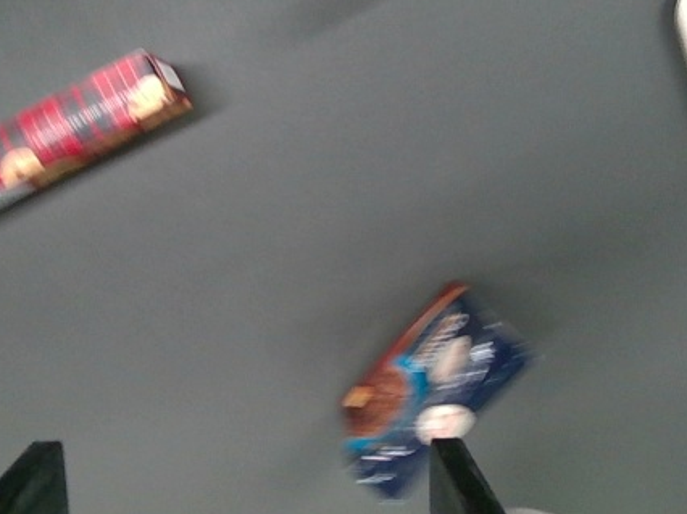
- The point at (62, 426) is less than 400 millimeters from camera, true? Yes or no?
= No.
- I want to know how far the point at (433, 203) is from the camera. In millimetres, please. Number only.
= 570
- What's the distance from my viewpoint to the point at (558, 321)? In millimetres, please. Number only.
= 604
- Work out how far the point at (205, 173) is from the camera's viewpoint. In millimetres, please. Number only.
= 545
